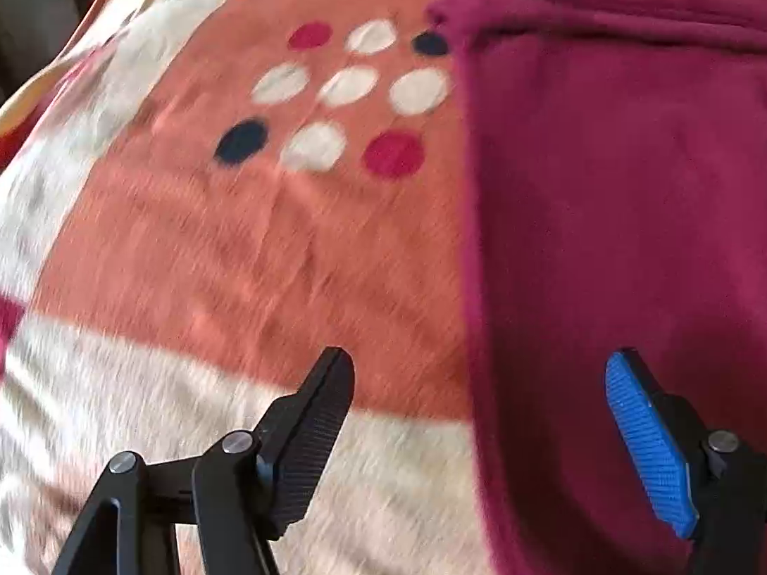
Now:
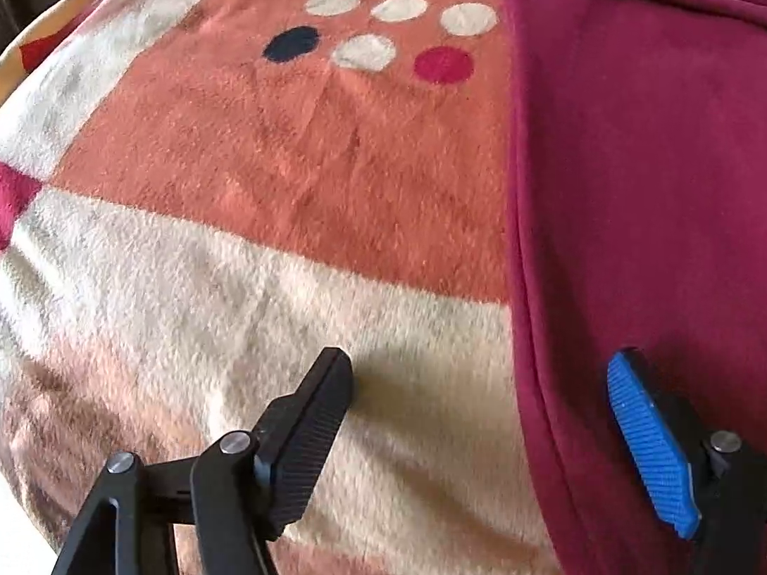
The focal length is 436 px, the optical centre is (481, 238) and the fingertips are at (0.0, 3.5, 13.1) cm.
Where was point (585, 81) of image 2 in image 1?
[542, 151]
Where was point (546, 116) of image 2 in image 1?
[501, 204]
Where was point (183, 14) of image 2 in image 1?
[135, 109]
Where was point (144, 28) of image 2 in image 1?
[99, 129]
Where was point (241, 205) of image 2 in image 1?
[211, 331]
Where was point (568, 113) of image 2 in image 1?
[524, 195]
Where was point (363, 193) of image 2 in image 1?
[323, 313]
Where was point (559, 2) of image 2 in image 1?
[512, 58]
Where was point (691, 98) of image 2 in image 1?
[655, 156]
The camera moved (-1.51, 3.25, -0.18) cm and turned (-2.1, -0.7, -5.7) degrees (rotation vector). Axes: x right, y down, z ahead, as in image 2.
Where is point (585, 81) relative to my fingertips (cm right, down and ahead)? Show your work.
In image 1: (542, 151)
Lens distortion: too large to triangulate
Depth ≈ 18.8 cm
Right of the camera ≈ 4.8 cm
Down from the camera ≈ -7.2 cm
Offset = (right, down, depth) - fingertips = (4.8, -7.2, 18.8) - (0.0, 3.5, 13.1) = (4.8, -10.7, 5.7) cm
Is that point where the fingertips would close? no
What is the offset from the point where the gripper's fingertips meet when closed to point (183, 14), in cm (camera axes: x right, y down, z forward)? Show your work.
In image 1: (135, 109)
Lens distortion: too large to triangulate
Depth ≈ 19.1 cm
Right of the camera ≈ -18.0 cm
Down from the camera ≈ -13.6 cm
Offset = (right, down, depth) - fingertips = (-18.0, -13.6, 19.1) - (0.0, 3.5, 13.1) = (-18.0, -17.1, 6.0) cm
Is that point where the fingertips would close? no
